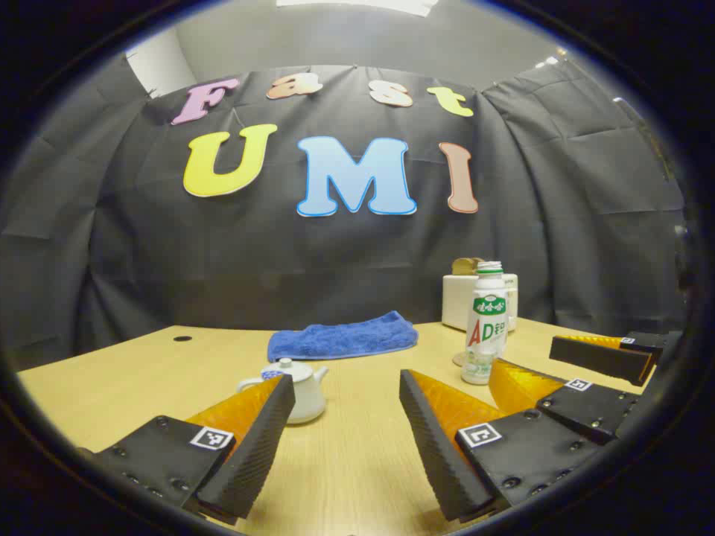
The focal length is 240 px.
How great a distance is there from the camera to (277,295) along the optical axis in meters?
0.672

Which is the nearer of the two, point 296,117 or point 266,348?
point 266,348

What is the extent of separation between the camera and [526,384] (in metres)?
0.087

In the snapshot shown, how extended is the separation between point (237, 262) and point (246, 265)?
31mm

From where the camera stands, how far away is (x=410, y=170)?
723 millimetres

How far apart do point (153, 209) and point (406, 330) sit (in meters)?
0.935

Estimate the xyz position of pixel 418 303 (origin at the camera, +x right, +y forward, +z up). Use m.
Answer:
(0.191, 0.723, -0.123)

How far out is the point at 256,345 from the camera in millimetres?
531

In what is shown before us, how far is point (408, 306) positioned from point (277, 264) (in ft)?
1.366

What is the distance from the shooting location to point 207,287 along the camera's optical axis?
2.112 ft

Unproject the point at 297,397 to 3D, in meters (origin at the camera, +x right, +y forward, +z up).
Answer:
(-0.065, 0.224, -0.162)

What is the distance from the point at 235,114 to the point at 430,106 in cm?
80.8

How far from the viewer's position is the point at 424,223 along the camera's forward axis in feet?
2.367

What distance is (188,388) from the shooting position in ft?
0.883

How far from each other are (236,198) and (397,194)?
497 millimetres

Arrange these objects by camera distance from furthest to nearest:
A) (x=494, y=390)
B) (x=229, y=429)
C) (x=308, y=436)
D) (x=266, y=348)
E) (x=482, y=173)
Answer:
1. (x=482, y=173)
2. (x=266, y=348)
3. (x=308, y=436)
4. (x=494, y=390)
5. (x=229, y=429)

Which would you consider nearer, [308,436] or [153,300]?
[308,436]

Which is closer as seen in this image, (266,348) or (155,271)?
(266,348)

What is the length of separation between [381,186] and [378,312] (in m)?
0.435

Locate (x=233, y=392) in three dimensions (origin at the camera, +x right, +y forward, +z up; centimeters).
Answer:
(-18.8, 28.5, -21.7)

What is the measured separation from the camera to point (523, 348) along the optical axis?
15.45 inches

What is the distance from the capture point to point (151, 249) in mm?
604

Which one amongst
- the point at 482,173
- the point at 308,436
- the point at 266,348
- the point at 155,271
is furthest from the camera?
the point at 482,173
